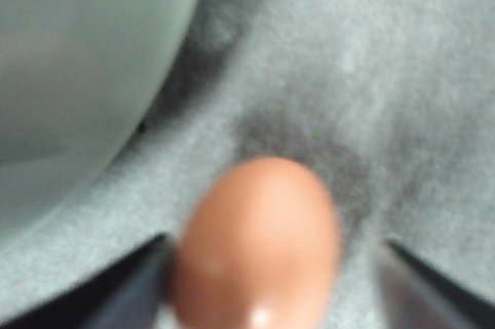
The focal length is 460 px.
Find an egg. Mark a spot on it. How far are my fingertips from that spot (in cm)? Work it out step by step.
Where the fingertips would meet: at (279, 243), depth ≈ 13.4 cm
Egg: at (256, 258), depth ≈ 11.1 cm
Forward = object depth - fingertip depth = 11.1 - 13.4 = -2.3 cm
Right of the fingertips ≈ -0.5 cm
Down from the fingertips ≈ -0.1 cm
Distance = √(forward² + right² + down²) = √((-2.3)² + (-0.5)² + (-0.1)²) = 2.4 cm
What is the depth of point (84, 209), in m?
0.16
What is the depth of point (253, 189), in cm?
11.6
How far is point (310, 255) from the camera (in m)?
0.12
